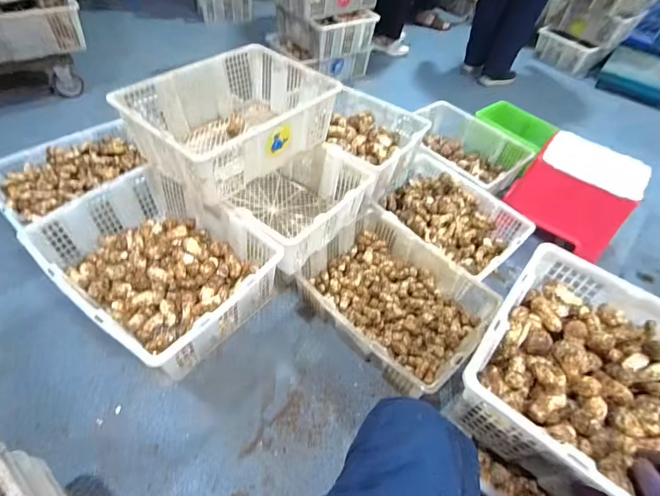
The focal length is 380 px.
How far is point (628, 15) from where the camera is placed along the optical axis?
6.230ft

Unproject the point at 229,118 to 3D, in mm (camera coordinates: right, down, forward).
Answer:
(-294, -378, 1114)

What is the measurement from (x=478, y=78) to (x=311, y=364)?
1.807 metres

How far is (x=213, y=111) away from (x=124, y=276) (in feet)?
1.683

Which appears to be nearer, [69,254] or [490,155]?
[69,254]

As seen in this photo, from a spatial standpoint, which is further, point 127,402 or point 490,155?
point 490,155

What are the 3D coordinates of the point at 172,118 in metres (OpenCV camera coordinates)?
(-0.410, -0.338, 0.994)

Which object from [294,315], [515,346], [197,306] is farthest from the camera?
[294,315]

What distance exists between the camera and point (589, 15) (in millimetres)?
2007

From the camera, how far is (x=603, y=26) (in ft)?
6.511

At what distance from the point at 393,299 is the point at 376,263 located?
0.434 feet

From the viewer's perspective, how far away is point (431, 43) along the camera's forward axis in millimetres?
2095

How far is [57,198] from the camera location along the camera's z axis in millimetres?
1073

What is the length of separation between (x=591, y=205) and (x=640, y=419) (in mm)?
827

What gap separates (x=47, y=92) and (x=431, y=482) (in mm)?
1990

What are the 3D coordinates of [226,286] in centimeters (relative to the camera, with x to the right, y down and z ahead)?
(-23.8, 8.8, 87.5)

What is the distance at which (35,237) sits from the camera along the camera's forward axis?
81.7cm

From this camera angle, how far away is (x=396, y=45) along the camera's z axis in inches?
81.87

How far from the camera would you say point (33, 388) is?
89.0 cm

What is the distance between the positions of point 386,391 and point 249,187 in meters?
0.702

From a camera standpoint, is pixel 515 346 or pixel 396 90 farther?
pixel 396 90

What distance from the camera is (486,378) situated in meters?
0.576

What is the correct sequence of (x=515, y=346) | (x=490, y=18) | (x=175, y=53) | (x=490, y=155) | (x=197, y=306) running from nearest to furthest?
(x=515, y=346), (x=197, y=306), (x=490, y=155), (x=490, y=18), (x=175, y=53)
